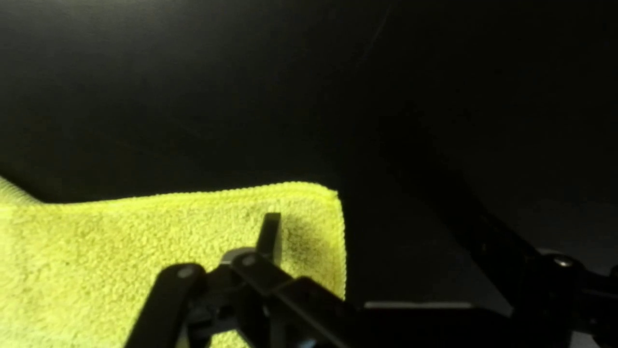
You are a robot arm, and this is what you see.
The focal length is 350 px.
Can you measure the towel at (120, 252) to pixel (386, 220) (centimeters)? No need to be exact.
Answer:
~13 centimeters
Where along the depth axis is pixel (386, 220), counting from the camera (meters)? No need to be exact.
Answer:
~0.17 meters
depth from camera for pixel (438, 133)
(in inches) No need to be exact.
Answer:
~6 inches
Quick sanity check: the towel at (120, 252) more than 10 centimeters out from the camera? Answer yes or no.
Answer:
Yes
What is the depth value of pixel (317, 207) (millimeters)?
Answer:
~166 millimeters
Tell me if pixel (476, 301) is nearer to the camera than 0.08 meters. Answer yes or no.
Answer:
No
